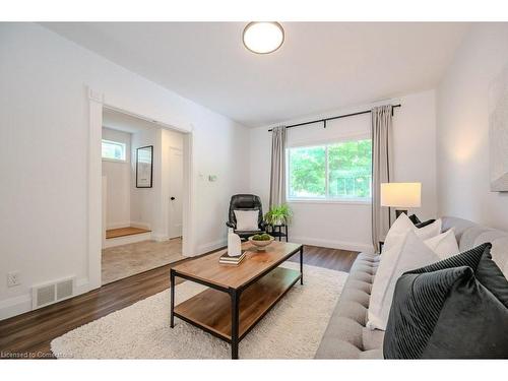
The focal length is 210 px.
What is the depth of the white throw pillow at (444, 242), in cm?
101.0
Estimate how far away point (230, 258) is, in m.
1.70
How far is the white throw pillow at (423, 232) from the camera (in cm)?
133.6
